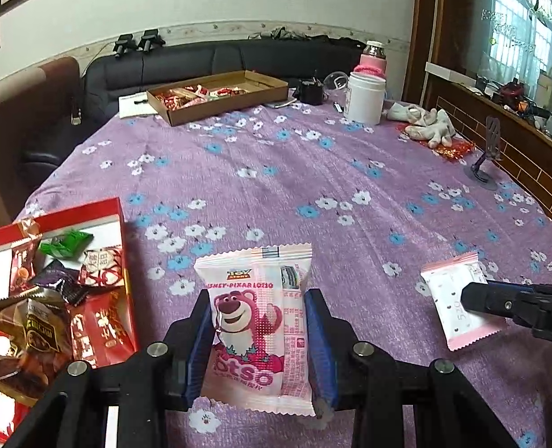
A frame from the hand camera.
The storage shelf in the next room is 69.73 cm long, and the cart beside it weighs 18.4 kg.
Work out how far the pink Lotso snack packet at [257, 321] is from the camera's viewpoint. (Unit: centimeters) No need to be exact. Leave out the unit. 10
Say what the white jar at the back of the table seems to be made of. Plastic
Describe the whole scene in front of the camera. A table with a purple flowered cloth fills most of the view, and a black gripper holds a pink and white packet with a cartoon bear on it. A red-edged box of wrapped packets sits at the left, while a shallow brown box, a white jar and a pair of pale gloves are toward the back. A dark padded seat runs behind the table.
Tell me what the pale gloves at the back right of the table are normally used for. Protecting the hands
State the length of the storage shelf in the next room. 69.73 cm
